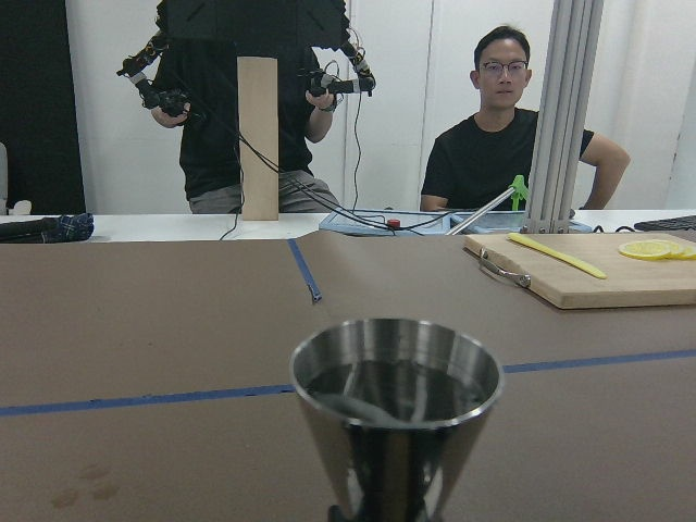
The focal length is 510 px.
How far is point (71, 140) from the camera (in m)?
2.173
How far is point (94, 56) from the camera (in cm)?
220.1
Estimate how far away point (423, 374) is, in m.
0.141
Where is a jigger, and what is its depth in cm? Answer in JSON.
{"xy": [397, 394], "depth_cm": 14.3}
